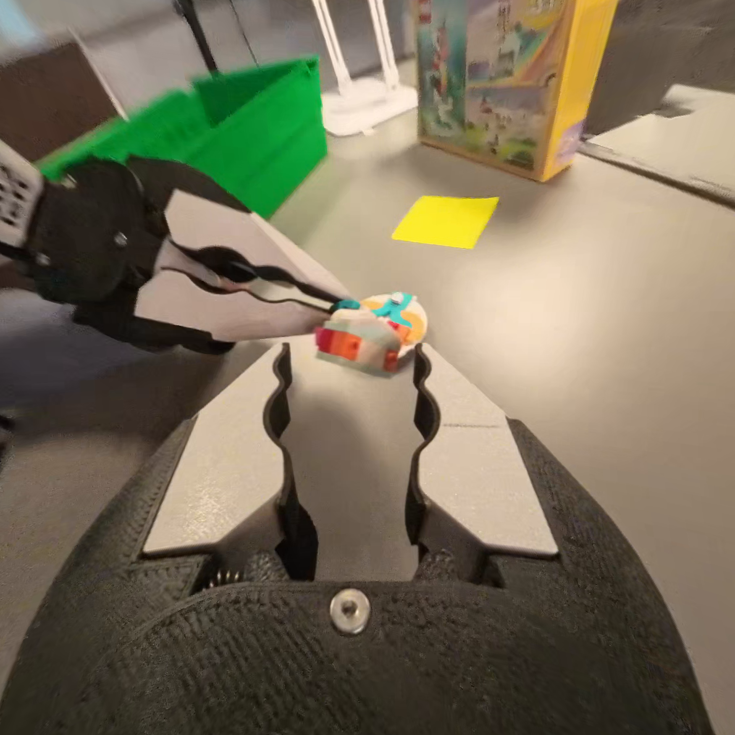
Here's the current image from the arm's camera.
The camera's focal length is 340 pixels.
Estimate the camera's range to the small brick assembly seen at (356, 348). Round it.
I'd say 0.13 m.
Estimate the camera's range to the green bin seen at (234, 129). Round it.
I'd say 0.32 m.
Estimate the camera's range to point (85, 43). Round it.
I'd say 1.95 m.
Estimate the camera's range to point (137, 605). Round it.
I'd say 0.05 m.
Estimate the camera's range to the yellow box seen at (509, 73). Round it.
I'd say 0.31 m.
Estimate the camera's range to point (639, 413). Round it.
I'd say 0.19 m.
